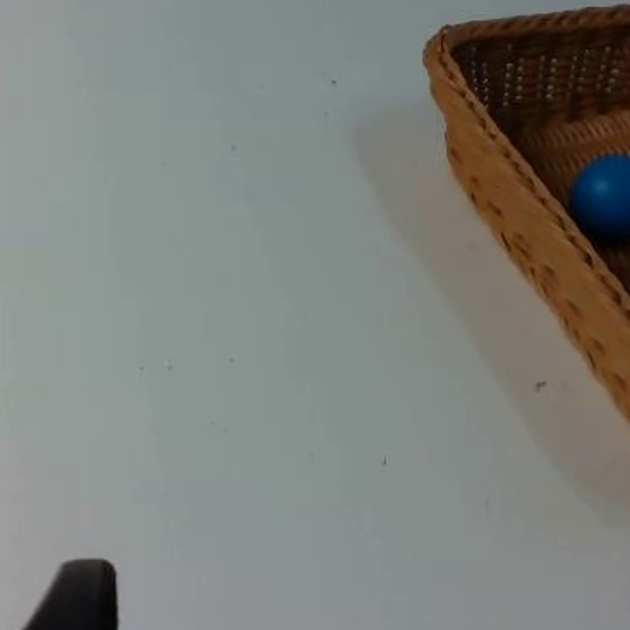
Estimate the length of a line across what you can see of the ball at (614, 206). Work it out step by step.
Real span ≈ 4.5 cm
Endpoints: (614, 155), (614, 241)
Apparent span = 241 - 155 = 86 px
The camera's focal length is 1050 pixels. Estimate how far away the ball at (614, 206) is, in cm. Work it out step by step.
Distance from the camera = focal length × real span / apparent span = 1050 × 4.5 / 86 = 54.9 cm
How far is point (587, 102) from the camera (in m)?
0.640
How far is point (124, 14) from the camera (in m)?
0.707
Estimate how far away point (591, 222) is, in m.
0.554
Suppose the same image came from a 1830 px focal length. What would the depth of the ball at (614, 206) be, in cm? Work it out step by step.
Distance from the camera = focal length × real span / apparent span = 1830 × 4.5 / 86 = 95.8 cm
